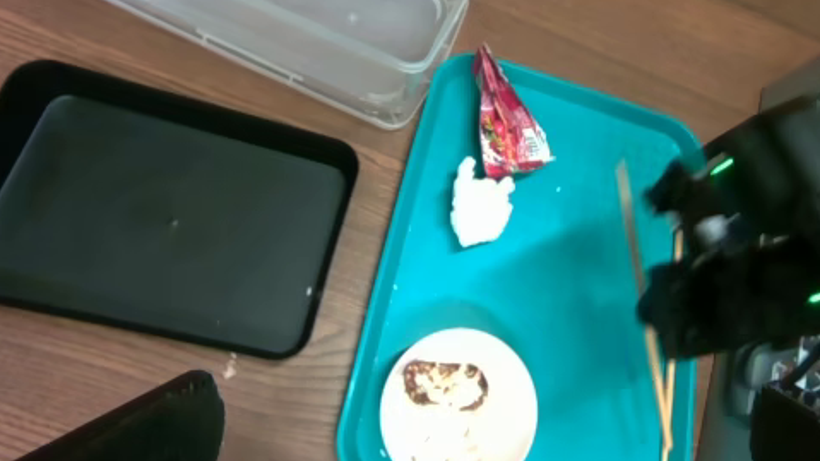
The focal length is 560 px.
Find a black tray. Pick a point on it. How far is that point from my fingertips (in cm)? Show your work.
Where the fingertips would meet: pixel (484, 402), depth: about 9.5 cm
Black tray: pixel (136, 204), depth: about 44.5 cm
Forward = object depth - fingertip depth = 44.5 - 9.5 = 35.0 cm
Right of the fingertips: about -28.4 cm
Down from the fingertips: about -3.5 cm
Straight-line distance = sqrt(forward^2 + right^2 + down^2) = sqrt(35.0^2 + (-28.4)^2 + (-3.5)^2) = 45.2 cm
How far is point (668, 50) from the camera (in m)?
0.657
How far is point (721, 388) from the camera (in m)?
0.517
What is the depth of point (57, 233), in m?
0.424
